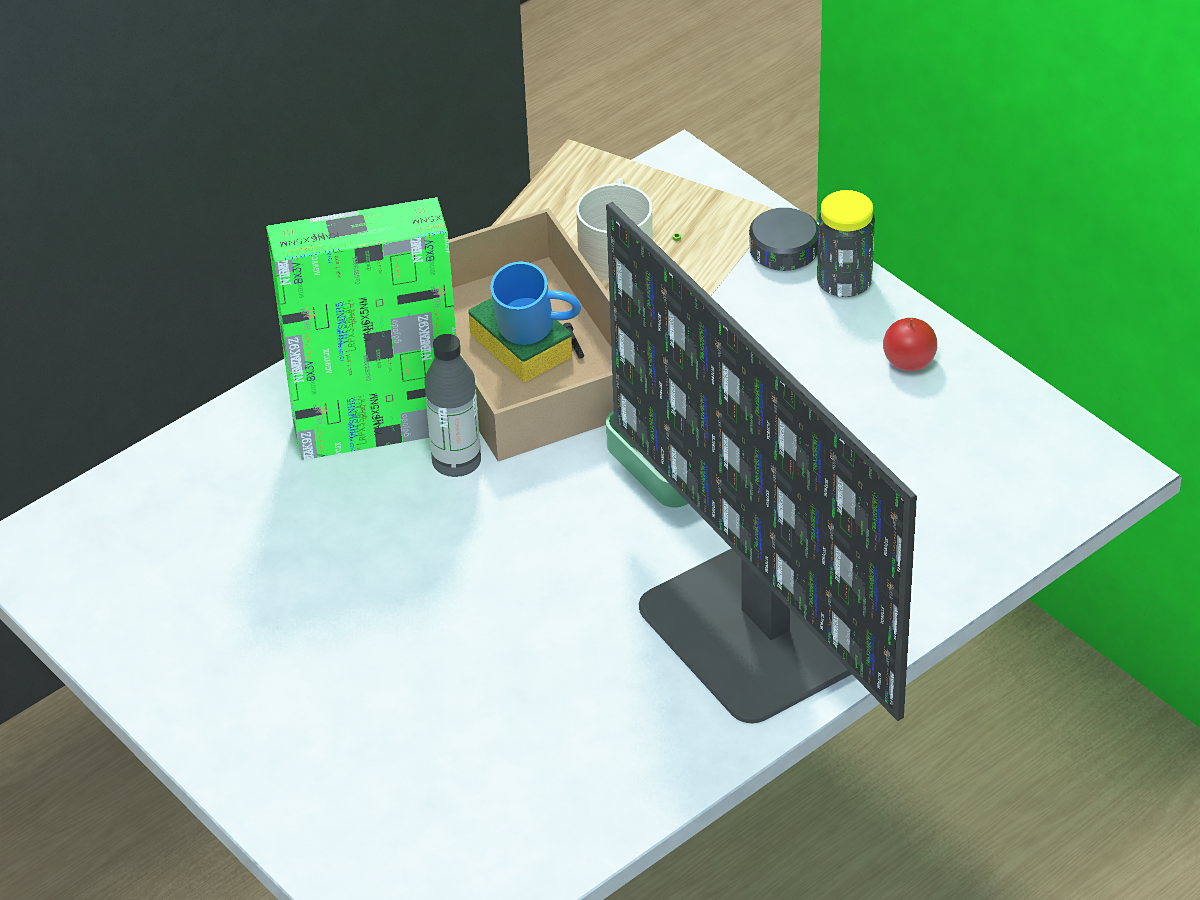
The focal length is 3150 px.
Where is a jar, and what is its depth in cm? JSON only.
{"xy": [845, 243], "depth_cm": 371.2}
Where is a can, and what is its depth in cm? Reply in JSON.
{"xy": [783, 239], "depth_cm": 380.2}
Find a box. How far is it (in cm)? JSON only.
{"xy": [361, 322], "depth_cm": 348.3}
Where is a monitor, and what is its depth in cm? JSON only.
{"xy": [762, 496], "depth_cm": 322.0}
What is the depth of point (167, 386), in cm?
414.5
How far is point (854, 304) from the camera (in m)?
3.77
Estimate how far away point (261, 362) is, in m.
4.25
